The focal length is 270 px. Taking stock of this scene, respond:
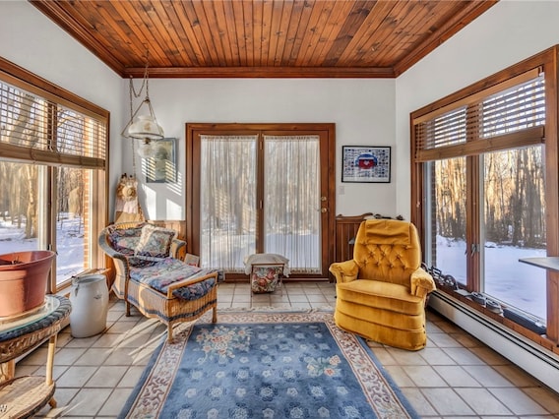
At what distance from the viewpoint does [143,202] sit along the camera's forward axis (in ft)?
12.6

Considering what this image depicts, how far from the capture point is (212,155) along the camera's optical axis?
3.89 m

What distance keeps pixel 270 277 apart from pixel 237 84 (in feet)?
9.02

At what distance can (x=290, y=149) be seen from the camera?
3.96 metres

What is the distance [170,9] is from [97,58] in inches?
53.0

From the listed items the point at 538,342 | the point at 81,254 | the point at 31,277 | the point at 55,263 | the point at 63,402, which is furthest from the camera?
the point at 81,254

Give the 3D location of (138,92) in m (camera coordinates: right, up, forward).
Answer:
(-2.02, 1.66, 3.79)

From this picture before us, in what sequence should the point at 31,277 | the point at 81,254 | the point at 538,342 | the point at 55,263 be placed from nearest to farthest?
the point at 31,277 < the point at 538,342 < the point at 55,263 < the point at 81,254

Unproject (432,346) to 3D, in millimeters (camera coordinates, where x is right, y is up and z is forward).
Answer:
(1329, -1199, 2450)

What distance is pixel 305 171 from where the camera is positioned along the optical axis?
397 centimetres

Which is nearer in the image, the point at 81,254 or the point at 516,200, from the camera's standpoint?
the point at 516,200

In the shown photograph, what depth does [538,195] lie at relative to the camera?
2238 millimetres

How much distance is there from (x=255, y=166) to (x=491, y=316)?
10.0ft

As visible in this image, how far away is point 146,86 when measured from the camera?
3.77m

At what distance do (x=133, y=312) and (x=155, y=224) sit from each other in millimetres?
1259

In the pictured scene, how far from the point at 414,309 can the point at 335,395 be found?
1018 mm

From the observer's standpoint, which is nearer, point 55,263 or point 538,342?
point 538,342

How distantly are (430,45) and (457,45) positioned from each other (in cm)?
42

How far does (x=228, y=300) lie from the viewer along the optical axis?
3356 mm

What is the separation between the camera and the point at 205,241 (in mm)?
3941

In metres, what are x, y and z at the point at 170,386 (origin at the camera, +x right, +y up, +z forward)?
(-0.75, -1.21, 1.83)

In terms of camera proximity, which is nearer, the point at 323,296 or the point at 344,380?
the point at 344,380

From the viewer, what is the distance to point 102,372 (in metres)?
1.97
